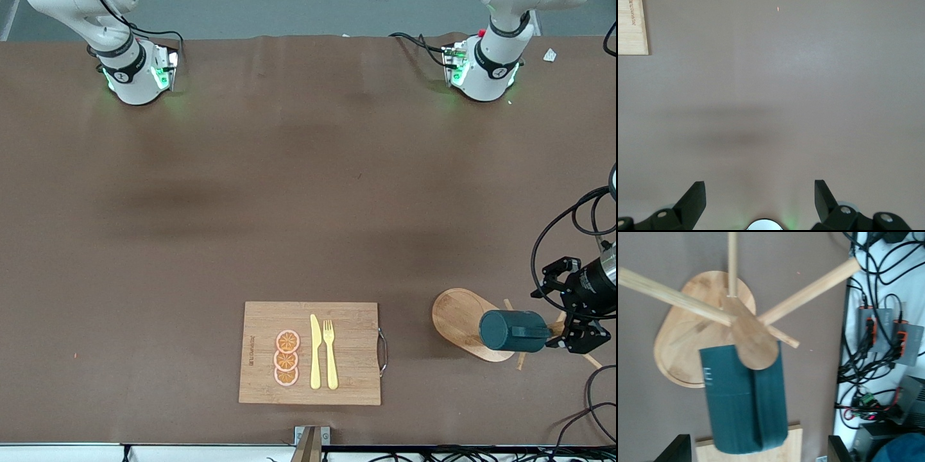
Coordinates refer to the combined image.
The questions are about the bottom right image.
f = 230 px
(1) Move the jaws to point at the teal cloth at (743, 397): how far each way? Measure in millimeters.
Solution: Left 14 millimeters; up 31 millimeters
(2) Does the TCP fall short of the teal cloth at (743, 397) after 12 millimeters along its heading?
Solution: Yep
